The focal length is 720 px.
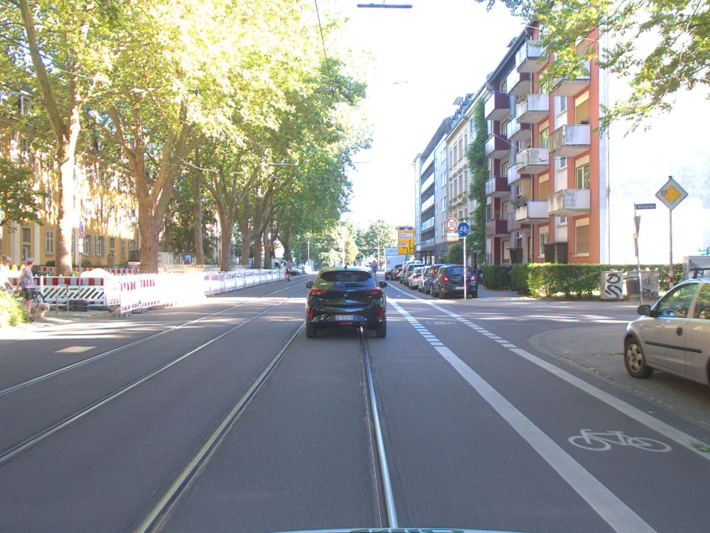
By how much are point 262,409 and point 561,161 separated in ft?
108

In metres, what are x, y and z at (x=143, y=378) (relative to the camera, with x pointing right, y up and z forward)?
(-2.90, -1.46, 9.86)

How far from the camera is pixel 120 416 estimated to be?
730 centimetres

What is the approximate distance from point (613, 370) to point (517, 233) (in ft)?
129

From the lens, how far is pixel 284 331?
53.8 ft

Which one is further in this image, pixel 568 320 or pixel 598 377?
pixel 568 320

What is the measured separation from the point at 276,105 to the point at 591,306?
1391 cm

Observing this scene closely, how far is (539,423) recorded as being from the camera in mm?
7068

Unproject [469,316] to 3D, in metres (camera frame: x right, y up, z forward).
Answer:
(3.30, -1.36, 20.56)

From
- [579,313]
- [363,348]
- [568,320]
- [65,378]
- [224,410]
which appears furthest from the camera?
[579,313]

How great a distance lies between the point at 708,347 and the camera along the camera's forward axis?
7978 mm

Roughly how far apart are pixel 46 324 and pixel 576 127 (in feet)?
75.7

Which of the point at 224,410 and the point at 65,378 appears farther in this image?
the point at 65,378

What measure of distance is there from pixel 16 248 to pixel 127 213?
23444mm

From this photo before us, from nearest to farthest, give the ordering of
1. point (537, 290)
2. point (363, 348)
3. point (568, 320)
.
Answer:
point (363, 348) < point (568, 320) < point (537, 290)

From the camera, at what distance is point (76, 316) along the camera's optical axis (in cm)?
2221

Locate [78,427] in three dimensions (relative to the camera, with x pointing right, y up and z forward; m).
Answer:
(-2.65, -1.46, 6.93)

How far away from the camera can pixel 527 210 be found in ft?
126

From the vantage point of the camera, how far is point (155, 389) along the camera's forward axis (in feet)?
29.2

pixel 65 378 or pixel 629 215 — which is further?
pixel 629 215

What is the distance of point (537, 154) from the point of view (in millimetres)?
38344

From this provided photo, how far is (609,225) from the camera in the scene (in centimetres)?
3064

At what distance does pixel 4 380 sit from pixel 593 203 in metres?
27.0
